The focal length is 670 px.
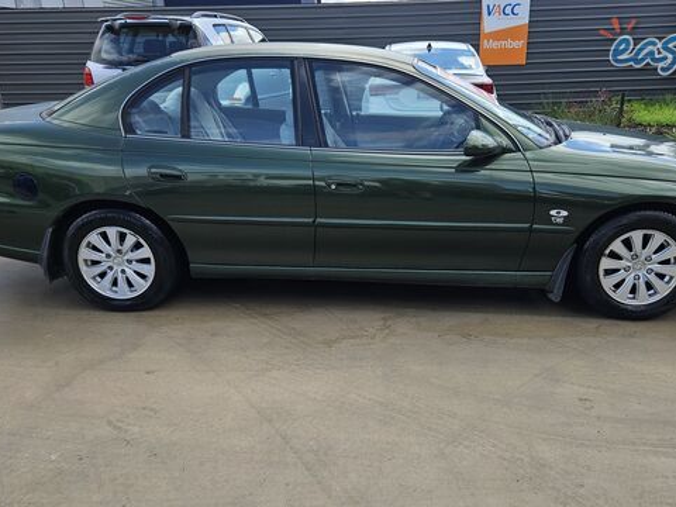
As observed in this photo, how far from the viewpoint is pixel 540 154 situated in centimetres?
384

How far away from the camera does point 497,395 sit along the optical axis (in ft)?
10.6

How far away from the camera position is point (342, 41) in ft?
41.2

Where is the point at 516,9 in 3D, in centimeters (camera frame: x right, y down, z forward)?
(320, -438, 1180)

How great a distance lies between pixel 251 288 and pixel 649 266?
8.46ft

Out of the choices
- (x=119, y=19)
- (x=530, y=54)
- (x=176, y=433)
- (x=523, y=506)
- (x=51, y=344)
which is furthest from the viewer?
(x=530, y=54)

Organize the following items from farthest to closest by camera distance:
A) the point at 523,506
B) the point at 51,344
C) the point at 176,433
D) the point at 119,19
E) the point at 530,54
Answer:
the point at 530,54, the point at 119,19, the point at 51,344, the point at 176,433, the point at 523,506

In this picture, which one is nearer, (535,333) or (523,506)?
(523,506)

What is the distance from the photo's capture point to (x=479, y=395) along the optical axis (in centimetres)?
323

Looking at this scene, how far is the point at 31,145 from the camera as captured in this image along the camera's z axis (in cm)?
413

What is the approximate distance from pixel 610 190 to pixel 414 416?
5.83ft

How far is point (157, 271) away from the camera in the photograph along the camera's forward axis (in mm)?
4149

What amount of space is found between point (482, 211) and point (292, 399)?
1546mm

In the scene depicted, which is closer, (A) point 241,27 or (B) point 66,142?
(B) point 66,142

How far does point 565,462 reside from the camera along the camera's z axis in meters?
2.72

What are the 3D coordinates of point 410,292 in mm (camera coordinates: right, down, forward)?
(494, 263, 4505)

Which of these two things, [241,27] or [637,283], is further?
[241,27]

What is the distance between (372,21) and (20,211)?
9.36 meters

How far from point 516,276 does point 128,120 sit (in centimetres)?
253

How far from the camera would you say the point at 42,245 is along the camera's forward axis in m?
4.16

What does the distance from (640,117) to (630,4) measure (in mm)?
2693

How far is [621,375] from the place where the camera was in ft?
11.1

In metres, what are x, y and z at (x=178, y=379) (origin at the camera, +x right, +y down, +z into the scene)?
(-0.81, 0.64, 3.44)
